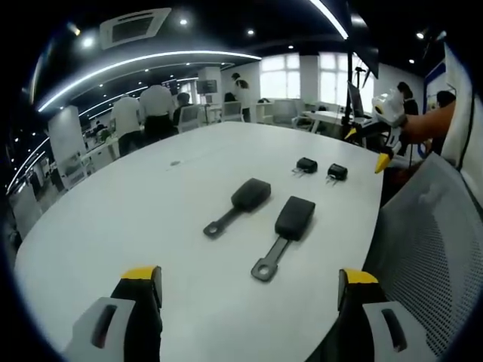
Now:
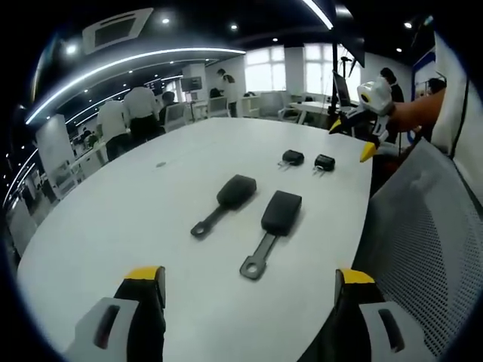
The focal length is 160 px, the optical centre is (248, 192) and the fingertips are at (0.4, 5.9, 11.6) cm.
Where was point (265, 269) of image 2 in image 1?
[276, 272]
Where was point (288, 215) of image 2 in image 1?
[301, 221]
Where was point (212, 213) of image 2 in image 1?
[226, 214]
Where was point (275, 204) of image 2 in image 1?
[288, 209]
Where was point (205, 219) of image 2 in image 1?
[219, 219]
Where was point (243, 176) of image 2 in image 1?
[258, 180]
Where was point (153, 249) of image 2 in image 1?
[163, 246]
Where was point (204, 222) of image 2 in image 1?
[217, 222]
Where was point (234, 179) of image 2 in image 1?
[249, 182]
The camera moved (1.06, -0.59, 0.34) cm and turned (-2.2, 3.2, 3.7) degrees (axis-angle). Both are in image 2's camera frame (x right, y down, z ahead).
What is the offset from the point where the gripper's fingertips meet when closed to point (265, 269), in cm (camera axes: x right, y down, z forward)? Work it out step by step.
In image 1: (276, 272)
Lens distortion: small
Without the rotation = (276, 272) rotated by (2.2, -3.2, -3.7) degrees = (271, 262)
Disparity in y = 262 − 269 = -7 px, too small to triangulate
Depth by eye ≈ 19.3 cm
Right of the camera ≈ 2.2 cm
Down from the camera ≈ 10.2 cm
From the fingertips = (right, down, depth) − fingertips = (2.2, 10.2, 19.3) − (0.4, 5.9, 11.6) = (1.8, 4.3, 7.7) cm
Between the fingers? no
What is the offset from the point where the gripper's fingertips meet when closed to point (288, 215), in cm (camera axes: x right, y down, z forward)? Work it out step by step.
In image 1: (301, 221)
Lens distortion: small
Without the rotation = (301, 221) rotated by (2.2, -3.2, -3.7) degrees = (292, 211)
Disparity in x = 292 − 288 = 4 px, too small to triangulate
Depth by eye ≈ 23.8 cm
Right of the camera ≈ 6.1 cm
Down from the camera ≈ 3.6 cm
From the fingertips = (right, down, depth) − fingertips = (6.1, 3.6, 23.8) − (0.4, 5.9, 11.6) = (5.7, -2.3, 12.2) cm
Between the fingers? no
